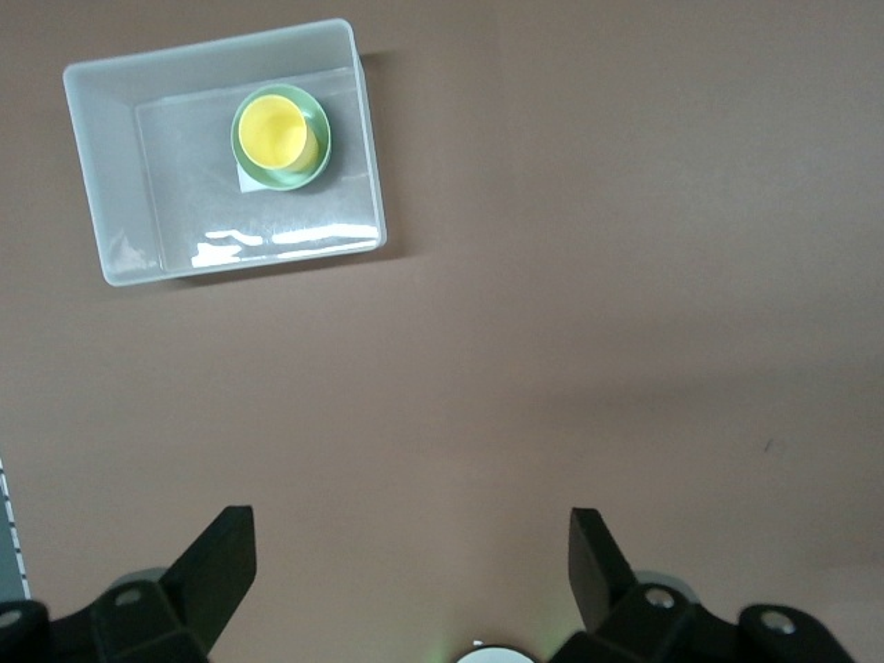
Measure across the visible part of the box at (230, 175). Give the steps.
Real size ≈ 25.3 cm
Edge pixels: (208, 43), (246, 267)
Size in pixels = √((246 − 208)² + (267 − 43)²) = 227 px
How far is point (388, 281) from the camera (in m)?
0.680
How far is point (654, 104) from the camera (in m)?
0.638
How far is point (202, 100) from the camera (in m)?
0.668
